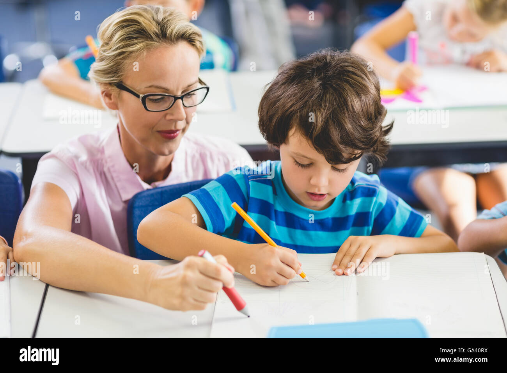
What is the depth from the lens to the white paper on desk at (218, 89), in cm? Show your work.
Edge pixels: (216, 69), (216, 113)
Real span across the view ≈ 18.0 cm
Apparent span = 113 − 69 = 44 px
Focal length ≈ 530 px
Distance = focal length × real span ÷ apparent span = 530 × 18.0 ÷ 44 = 216.8 cm
